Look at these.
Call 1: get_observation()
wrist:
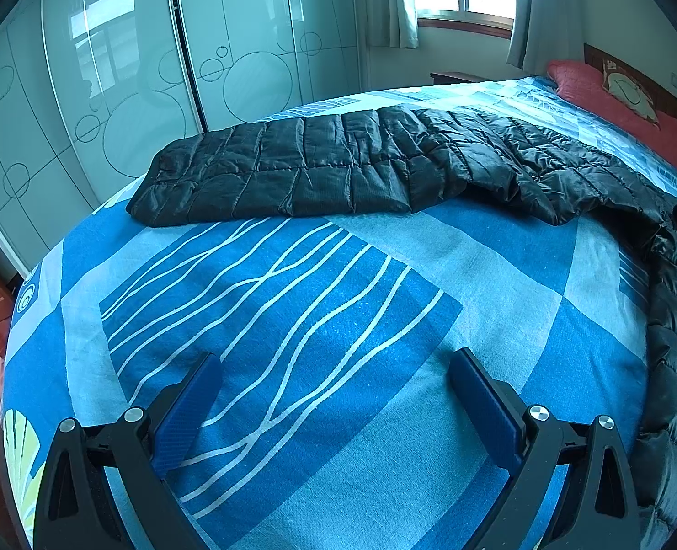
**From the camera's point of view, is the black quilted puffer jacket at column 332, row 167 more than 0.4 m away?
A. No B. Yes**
A

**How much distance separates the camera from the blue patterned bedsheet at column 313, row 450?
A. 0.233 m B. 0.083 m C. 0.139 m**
B

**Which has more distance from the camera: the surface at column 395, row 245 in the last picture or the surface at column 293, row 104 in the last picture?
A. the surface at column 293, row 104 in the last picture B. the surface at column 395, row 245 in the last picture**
A

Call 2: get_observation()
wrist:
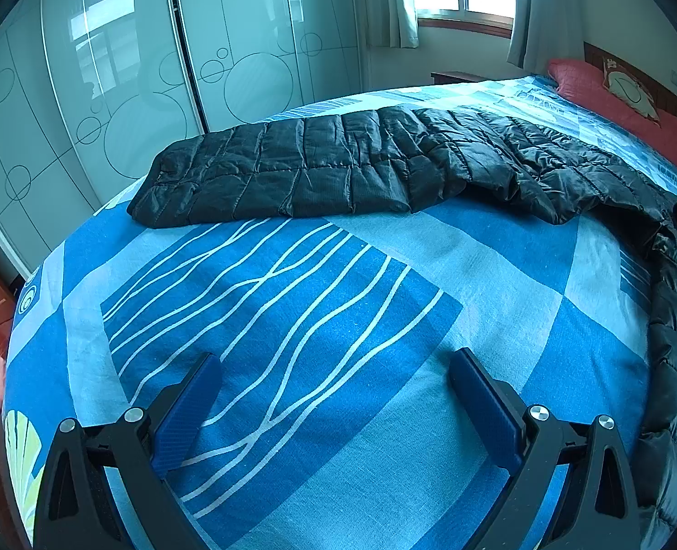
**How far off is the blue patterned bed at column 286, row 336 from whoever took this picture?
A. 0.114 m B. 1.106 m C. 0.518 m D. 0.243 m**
A

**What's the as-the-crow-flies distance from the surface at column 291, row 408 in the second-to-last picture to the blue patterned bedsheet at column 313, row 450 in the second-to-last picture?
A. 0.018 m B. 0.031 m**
A

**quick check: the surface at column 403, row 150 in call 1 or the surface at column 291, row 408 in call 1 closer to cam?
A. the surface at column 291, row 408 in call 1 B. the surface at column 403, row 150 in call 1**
A

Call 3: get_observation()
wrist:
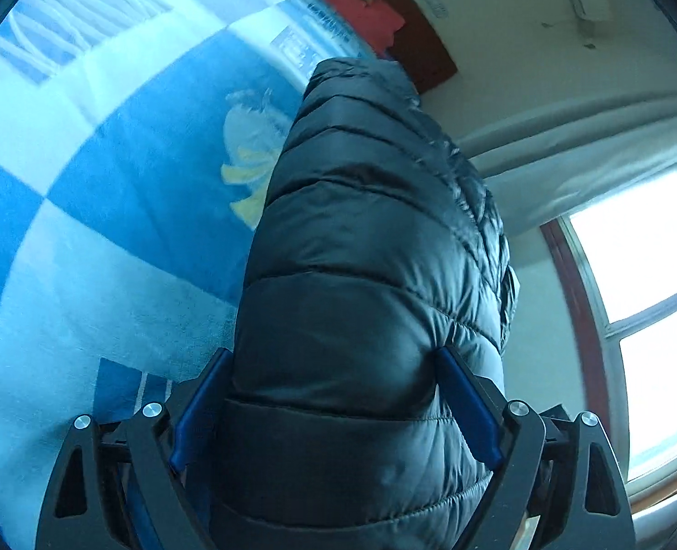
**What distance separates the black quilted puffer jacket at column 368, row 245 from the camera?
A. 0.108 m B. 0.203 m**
A

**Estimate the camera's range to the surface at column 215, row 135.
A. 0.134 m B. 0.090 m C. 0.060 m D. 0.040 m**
A

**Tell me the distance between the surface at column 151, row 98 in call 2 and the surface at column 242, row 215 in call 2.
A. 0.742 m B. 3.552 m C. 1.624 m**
C

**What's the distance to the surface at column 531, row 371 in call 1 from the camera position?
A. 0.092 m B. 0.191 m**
A

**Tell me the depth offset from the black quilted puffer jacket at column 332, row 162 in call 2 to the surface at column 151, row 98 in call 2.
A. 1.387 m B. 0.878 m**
B

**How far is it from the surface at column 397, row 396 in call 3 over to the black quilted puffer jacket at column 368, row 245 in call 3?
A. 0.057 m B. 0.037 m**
A

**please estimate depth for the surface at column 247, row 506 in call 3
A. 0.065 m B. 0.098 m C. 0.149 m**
A

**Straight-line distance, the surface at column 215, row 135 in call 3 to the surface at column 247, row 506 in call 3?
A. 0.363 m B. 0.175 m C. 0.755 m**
B

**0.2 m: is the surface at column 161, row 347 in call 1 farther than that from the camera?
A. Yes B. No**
B

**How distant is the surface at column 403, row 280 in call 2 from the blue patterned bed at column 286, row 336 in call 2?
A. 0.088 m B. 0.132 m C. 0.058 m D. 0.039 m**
C

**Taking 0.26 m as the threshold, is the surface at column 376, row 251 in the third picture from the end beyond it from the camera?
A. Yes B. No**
B

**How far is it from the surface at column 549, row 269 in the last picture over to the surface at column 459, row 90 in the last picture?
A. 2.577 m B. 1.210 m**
B

